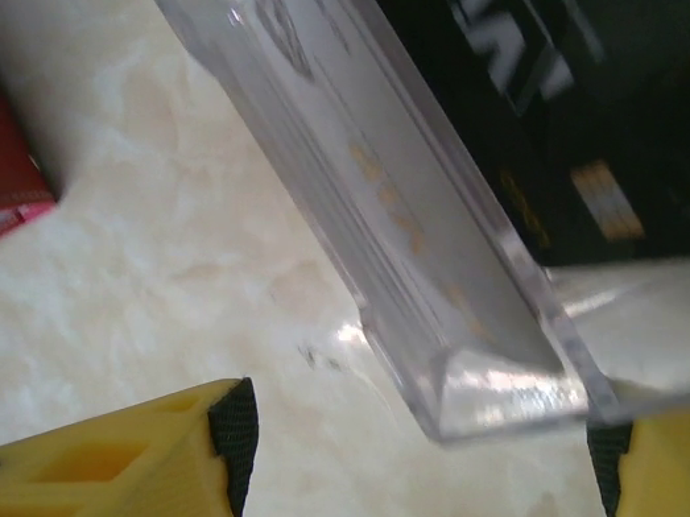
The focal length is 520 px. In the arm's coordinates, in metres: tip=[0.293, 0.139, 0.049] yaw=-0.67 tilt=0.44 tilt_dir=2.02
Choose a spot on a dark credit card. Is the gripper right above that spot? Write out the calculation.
Dark credit card: pixel (565, 60)
Where the gripper would land: (485, 312)
Error right in the picture ≈ 0.022 m
Error up in the picture ≈ 0.059 m
Picture right, in the arm's axes = (cos(yaw), sin(yaw)) = (cos(-0.67), sin(-0.67)) = (0.784, -0.621)
Picture up, in the arm's axes = (-sin(yaw), cos(yaw)) = (0.621, 0.784)
Move = error right · picture right + error up · picture up = 0.022 · (0.784, -0.621) + 0.059 · (0.621, 0.784) = (0.054, 0.033) m
Target = tip + move = (0.293, 0.139) + (0.054, 0.033) = (0.347, 0.172) m
Distance to move = √(0.054² + 0.033²) = 0.063 m
Lined up (within 0.02 m)? 0.063 ≥ 0.02, so no
